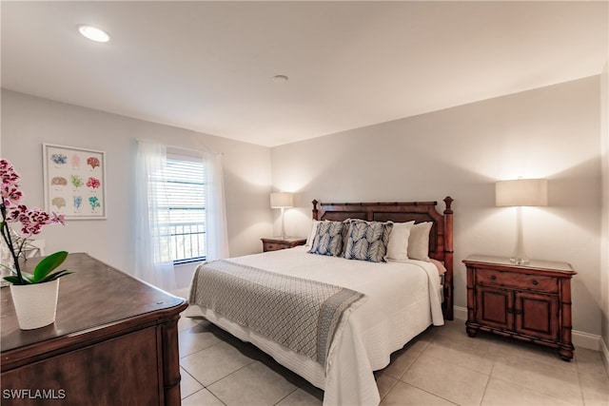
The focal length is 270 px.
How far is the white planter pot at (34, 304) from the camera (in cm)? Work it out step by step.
Endpoints: (33, 284), (33, 329)
Actual span ≈ 13.4 cm
Span in pixels = 329 − 284 = 45 px
Depth = focal length × actual span / span in pixels = 270 × 13.4 / 45 = 80.4 cm
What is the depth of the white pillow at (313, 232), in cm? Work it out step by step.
Endpoints: (318, 220), (306, 246)
Actual span ≈ 39.2 cm
Span in pixels = √((318 − 306)² + (246 − 220)²) = 29 px
Depth = focal length × actual span / span in pixels = 270 × 39.2 / 29 = 365.0 cm
